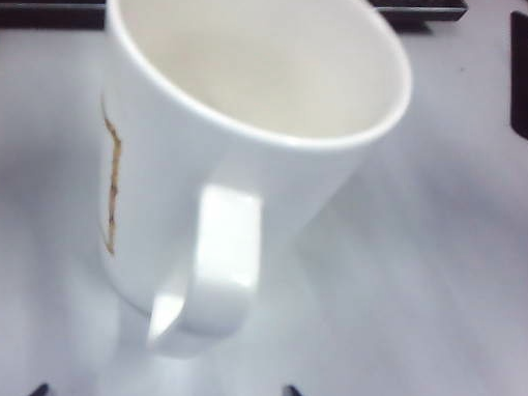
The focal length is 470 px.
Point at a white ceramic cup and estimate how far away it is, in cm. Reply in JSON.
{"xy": [256, 78], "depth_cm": 16.8}
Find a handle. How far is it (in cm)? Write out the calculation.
Location: (205, 298)
Edges: (189, 329), (250, 194)
Span in pixels = √((250 - 189)² + (329 - 194)²) = 148 px
Actual span ≈ 3.6 cm
Distance from the camera = focal length × actual span / span in pixels = 470 × 3.6 / 148 = 11.4 cm
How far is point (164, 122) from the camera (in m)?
0.106
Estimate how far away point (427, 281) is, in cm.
24.4
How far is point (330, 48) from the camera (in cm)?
14.7
